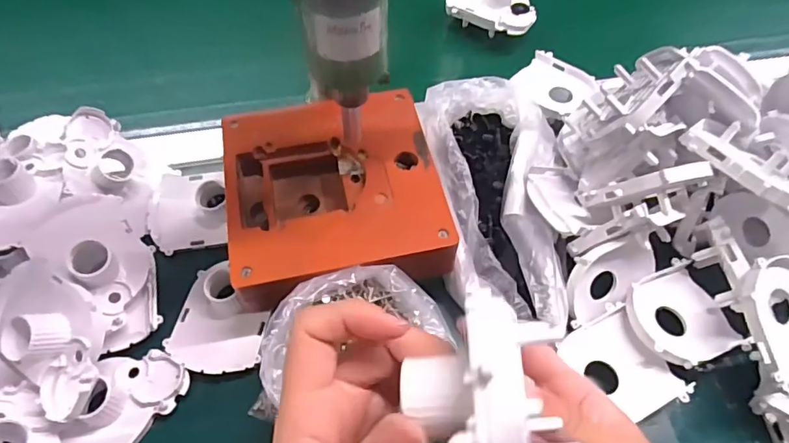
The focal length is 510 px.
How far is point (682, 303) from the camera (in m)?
0.350
